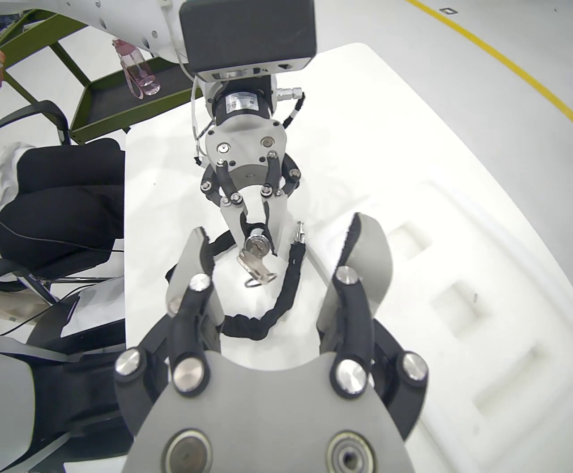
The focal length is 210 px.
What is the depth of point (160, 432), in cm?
4.7
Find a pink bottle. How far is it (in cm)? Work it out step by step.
Pixel: (138, 71)
Endpoints: (124, 71), (145, 60)
Size in pixels = sqrt((145 - 124)^2 + (71 - 60)^2) = 24 px
True size ≈ 9.4 cm
Depth = focal length * true size / size in pixels = 210 * 9.4 / 24 = 82.2 cm
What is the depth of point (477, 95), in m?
1.099
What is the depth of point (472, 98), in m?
1.095
